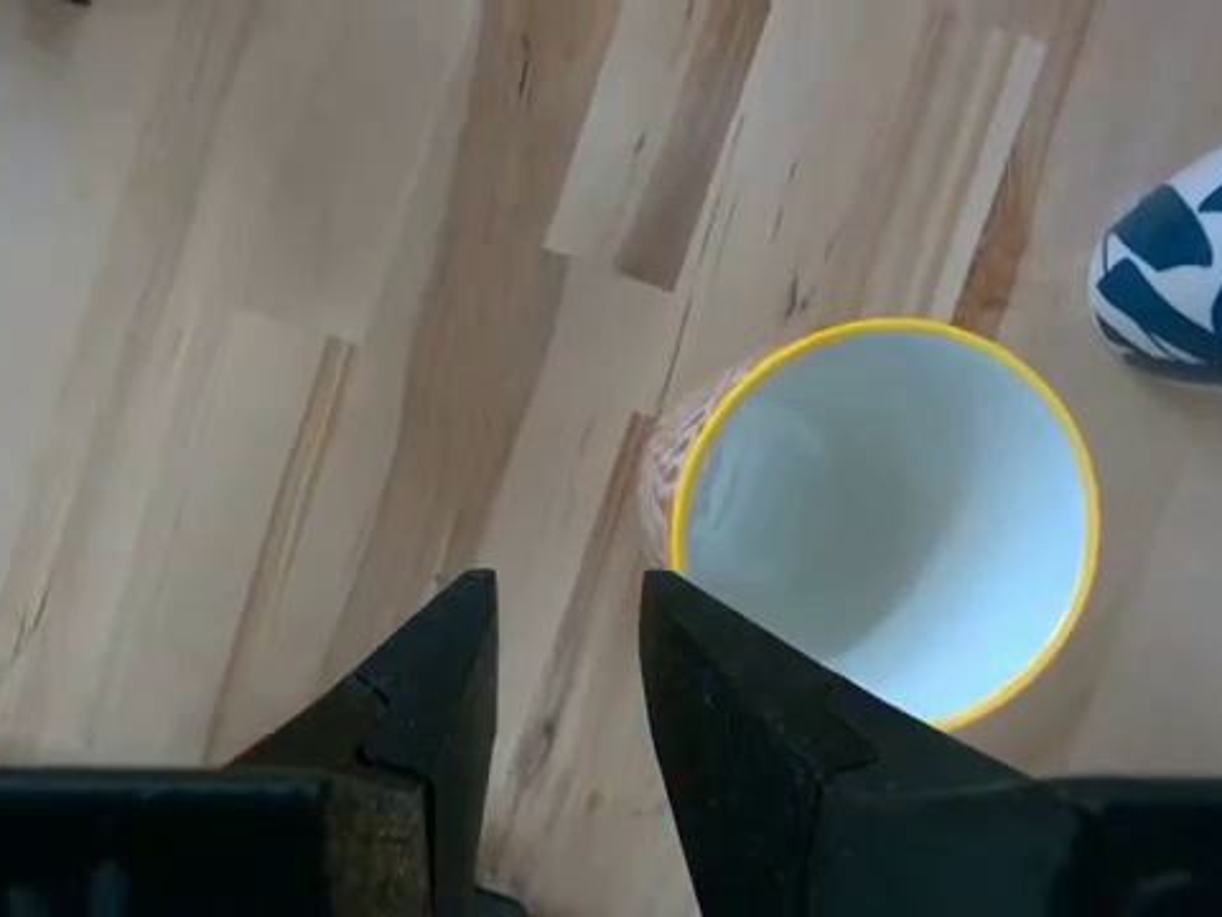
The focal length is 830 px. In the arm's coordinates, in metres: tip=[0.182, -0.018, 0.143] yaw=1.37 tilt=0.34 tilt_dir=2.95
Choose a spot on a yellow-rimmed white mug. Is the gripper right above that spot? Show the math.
Yellow-rimmed white mug: at (869, 487)
Going straight down, the gripper lands at: (540, 520)
Gap right in the picture ≈ 0.106 m
Gap up in the picture ≈ 0.009 m
Picture right, in the arm's axes = (cos(yaw), sin(yaw)) = (cos(1.37), sin(1.37)) = (0.199, 0.980)
Picture up, in the arm's axes = (-sin(yaw), cos(yaw)) = (-0.980, 0.199)
Move = gap right · picture right + gap up · picture up = 0.106 · (0.199, 0.980) + 0.009 · (-0.980, 0.199) = (0.012, 0.106) m
Goal = tip + move = (0.182, -0.018) + (0.012, 0.106) = (0.194, 0.088) m
Length of the move = √(0.012² + 0.106²) = 0.107 m
Lined up (within 0.02 m)? 0.107 ≥ 0.02, so no
